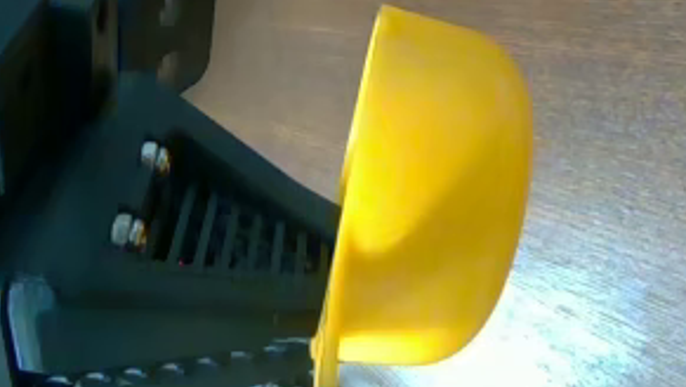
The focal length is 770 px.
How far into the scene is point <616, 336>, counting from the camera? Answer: Approx. 28.0 centimetres
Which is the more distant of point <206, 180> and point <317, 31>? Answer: Point <317, 31>
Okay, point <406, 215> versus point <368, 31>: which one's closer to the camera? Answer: Point <406, 215>
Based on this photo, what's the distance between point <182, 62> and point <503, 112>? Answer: Approx. 11.7 centimetres
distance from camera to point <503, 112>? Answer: Approx. 12.5 centimetres
